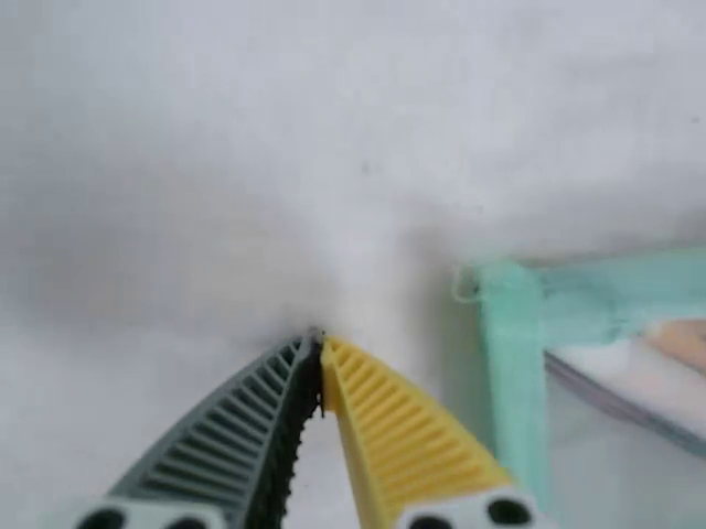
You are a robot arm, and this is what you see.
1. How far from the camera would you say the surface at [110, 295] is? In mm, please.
I'd estimate 139 millimetres.
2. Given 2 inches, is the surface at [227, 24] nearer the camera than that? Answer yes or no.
No.
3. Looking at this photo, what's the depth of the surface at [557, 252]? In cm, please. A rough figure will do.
It's roughly 14 centimetres from the lens.
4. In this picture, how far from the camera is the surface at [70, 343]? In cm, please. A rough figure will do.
I'd say 14 centimetres.
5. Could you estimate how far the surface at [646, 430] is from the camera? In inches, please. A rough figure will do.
Roughly 6 inches.
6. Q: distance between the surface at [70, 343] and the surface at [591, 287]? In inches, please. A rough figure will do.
Straight line: 6 inches.
